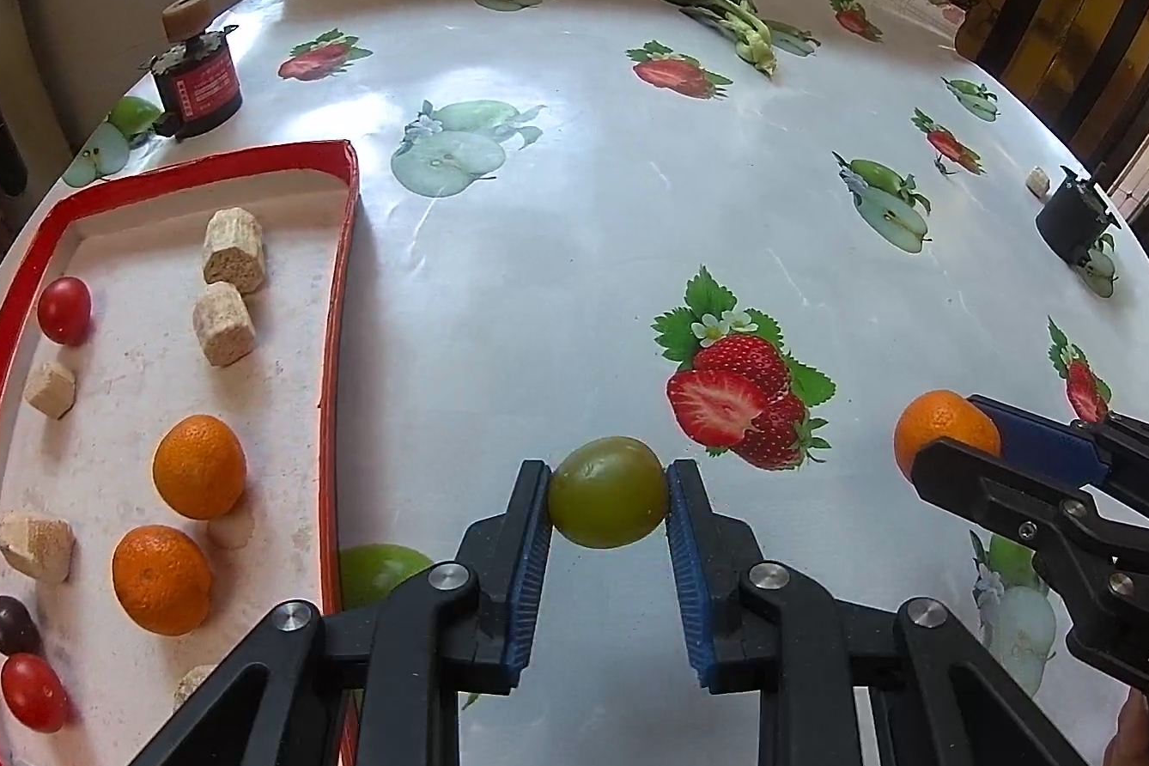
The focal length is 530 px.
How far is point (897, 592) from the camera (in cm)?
16.4
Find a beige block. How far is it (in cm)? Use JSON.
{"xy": [1039, 180], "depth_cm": 37.0}
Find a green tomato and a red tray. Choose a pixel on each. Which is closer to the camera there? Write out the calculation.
Green tomato: at (608, 491), depth ≈ 10.9 cm
Red tray: at (337, 326), depth ≈ 18.1 cm
Compare the depths: 10.9 < 18.1
Closer to the camera: green tomato
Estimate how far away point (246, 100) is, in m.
0.281
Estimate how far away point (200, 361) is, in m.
0.170
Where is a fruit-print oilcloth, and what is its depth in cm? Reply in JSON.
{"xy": [565, 223], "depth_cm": 24.3}
